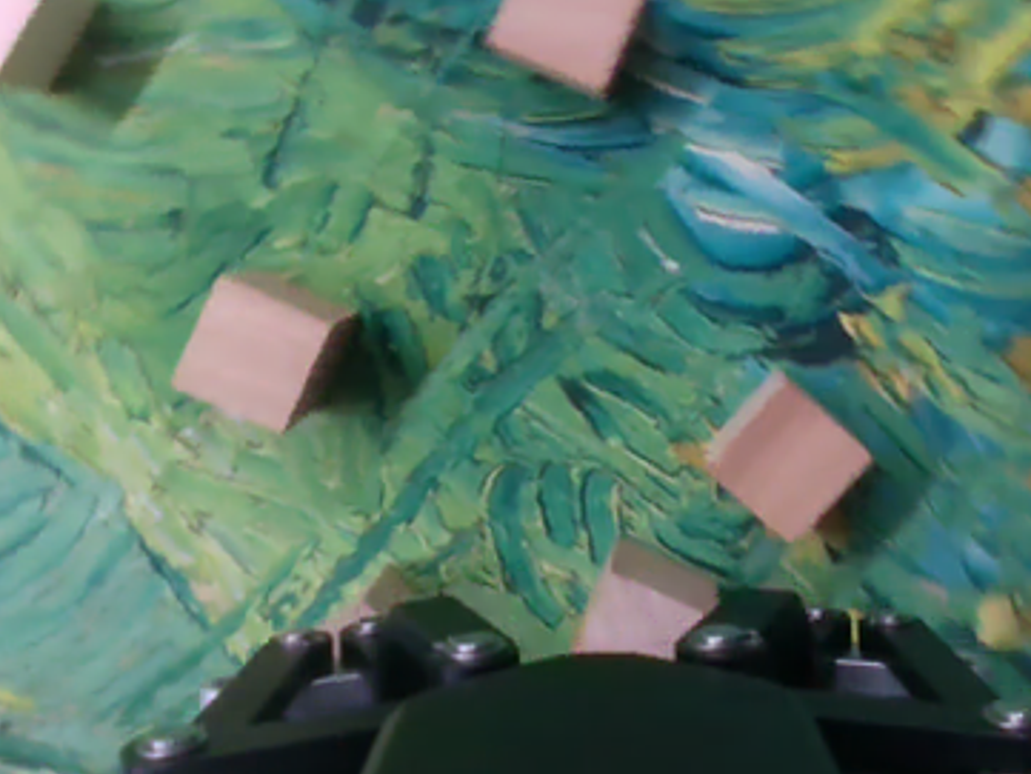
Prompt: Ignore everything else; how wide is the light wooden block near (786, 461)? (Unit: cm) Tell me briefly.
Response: To fit around the light wooden block near (786, 461), the fingers should spread 3.2 cm.

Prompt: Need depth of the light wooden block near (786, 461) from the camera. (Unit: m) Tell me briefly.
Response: The range from the camera to the light wooden block near (786, 461) is 0.314 m.

